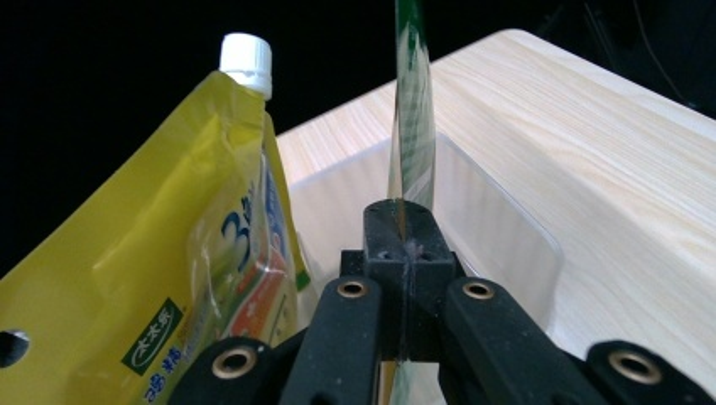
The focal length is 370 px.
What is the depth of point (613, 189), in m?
0.284
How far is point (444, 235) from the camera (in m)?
0.298
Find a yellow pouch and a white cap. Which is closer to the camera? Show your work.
Yellow pouch: at (164, 272), depth ≈ 9.6 cm
White cap: at (245, 63), depth ≈ 14.1 cm
Depths: 9.6 < 14.1
Closer: yellow pouch
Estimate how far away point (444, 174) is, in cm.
25.4
